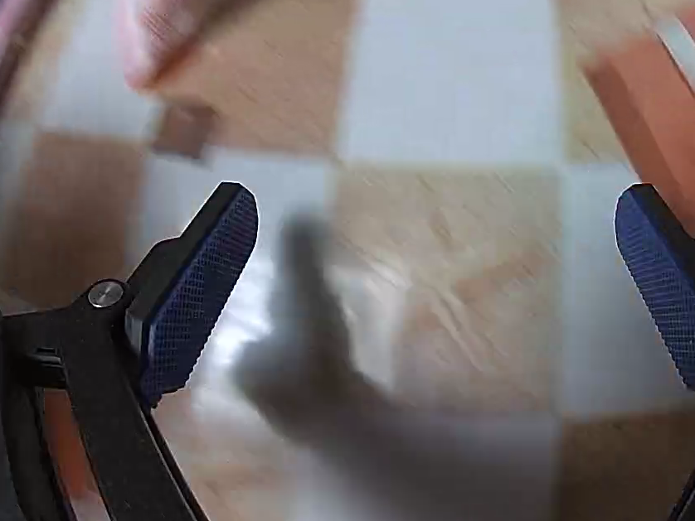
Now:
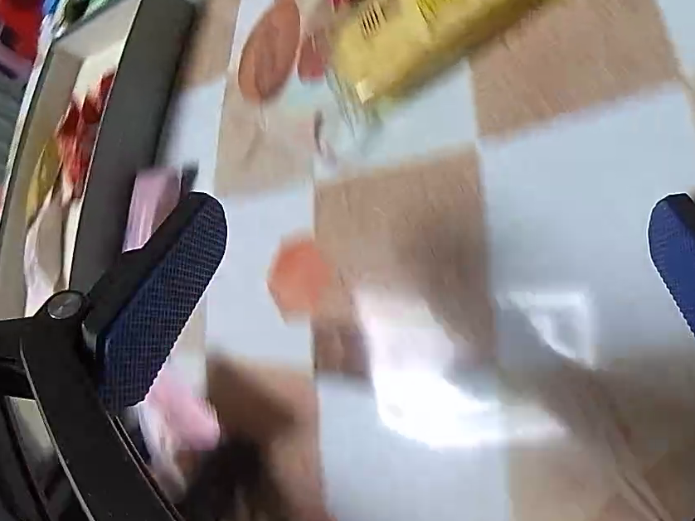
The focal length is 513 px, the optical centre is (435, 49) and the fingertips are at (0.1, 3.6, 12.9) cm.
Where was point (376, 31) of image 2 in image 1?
out of view
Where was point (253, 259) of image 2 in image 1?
[119, 32]
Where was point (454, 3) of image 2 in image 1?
out of view
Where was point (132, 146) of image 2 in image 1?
out of view
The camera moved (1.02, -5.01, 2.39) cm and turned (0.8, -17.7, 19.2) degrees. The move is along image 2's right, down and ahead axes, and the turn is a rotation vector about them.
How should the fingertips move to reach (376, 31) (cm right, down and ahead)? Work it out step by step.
Same point in image 1: out of view, so can't triangulate
Depth ≈ 16.8 cm
Right of the camera = (x - centre x) * depth / focal length = (376 - 435) * 16.8 / 513 = -1.9 cm
Down from the camera = (y - centre y) * depth / focal length = (31 - 49) * 16.8 / 513 = -0.6 cm
From the fingertips = (right, down, depth) - fingertips = (-1.9, -0.6, 16.8) - (0.1, 3.6, 12.9) = (-2.0, -4.2, 3.9) cm
Between the fingers? no
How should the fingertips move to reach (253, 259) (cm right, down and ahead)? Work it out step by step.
Same point in image 1: (119, 32)
Lens distortion: too large to triangulate
Depth ≈ 17.2 cm
Right of the camera ≈ -6.8 cm
Down from the camera ≈ 7.9 cm
From the fingertips = (right, down, depth) - fingertips = (-6.8, 7.9, 17.2) - (0.1, 3.6, 12.9) = (-6.9, 4.3, 4.3) cm
Between the fingers? no
